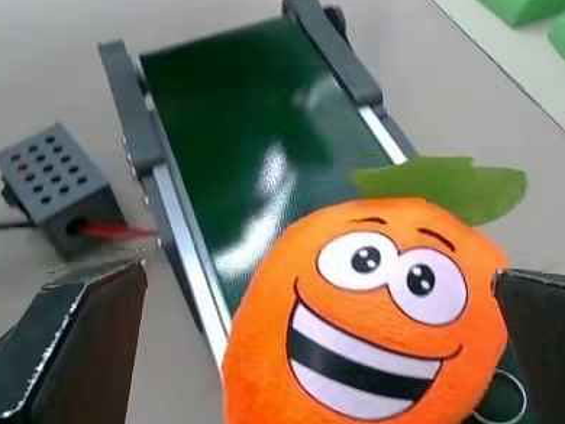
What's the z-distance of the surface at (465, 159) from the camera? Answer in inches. Roughly 7.0 in from the viewpoint.
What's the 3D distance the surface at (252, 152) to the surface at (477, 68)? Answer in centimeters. About 19.6 cm.
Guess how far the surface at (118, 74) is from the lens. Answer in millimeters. About 275 mm.
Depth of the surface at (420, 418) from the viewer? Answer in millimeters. The camera is 146 mm from the surface at (420, 418).
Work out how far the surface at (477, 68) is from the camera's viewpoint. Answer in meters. The depth is 0.369 m.
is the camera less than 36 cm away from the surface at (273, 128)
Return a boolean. true
